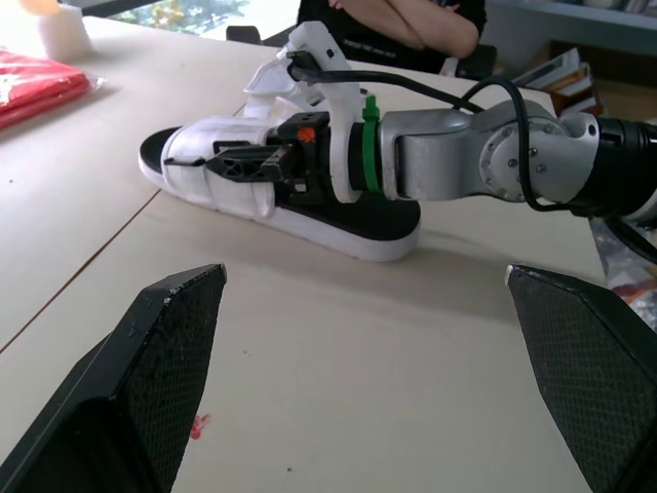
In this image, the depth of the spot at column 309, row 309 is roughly 271mm.
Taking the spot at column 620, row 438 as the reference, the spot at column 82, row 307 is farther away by 198mm.
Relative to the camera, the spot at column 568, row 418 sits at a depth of 76mm.
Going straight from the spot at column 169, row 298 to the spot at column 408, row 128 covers 210mm.
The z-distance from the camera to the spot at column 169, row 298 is 73mm.
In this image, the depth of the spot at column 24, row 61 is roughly 466mm.
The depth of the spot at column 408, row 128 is 250mm.
